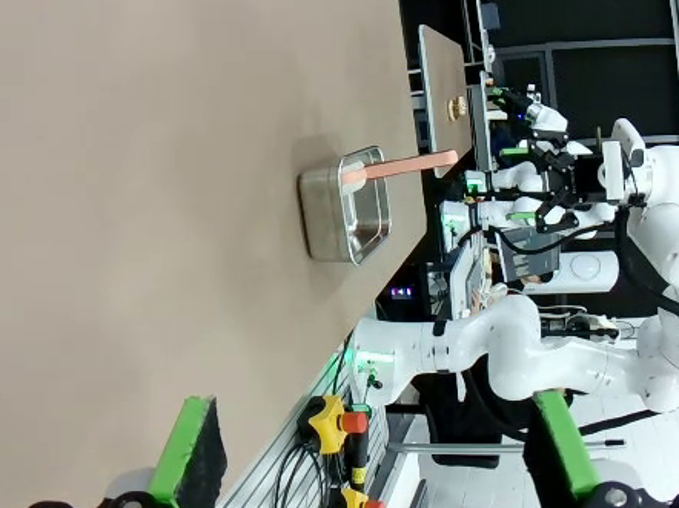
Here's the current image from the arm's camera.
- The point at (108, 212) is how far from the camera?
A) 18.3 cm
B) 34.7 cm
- B
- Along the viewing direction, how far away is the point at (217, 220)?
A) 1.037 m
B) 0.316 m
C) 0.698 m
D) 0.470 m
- D
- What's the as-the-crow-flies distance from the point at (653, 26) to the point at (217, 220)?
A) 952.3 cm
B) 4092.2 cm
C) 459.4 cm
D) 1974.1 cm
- C
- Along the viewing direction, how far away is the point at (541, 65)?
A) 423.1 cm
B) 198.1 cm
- A
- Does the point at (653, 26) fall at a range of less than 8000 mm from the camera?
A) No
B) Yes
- B
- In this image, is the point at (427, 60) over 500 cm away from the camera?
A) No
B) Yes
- A
